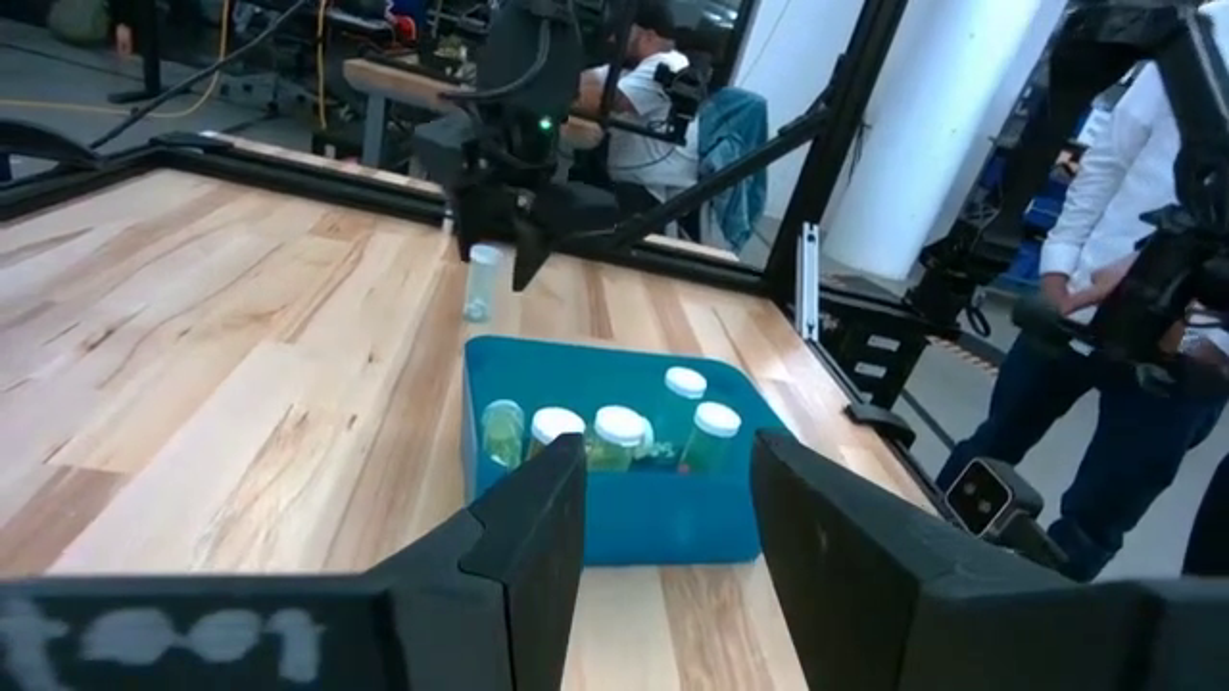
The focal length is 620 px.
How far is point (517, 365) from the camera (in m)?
0.391
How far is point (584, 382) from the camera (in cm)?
40.9
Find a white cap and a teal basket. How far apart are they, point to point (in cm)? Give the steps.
White cap: pixel (719, 421), depth ≈ 37.4 cm
Teal basket: pixel (663, 517), depth ≈ 32.6 cm
Offset across the image ≈ 5.8 cm
Depth offset = 37.4 - 32.6 = 4.8 cm
Distance = √(offset across the image² + depth offset²) = √(5.8² + 4.8²) = 7.5 cm
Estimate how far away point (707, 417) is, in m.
0.376
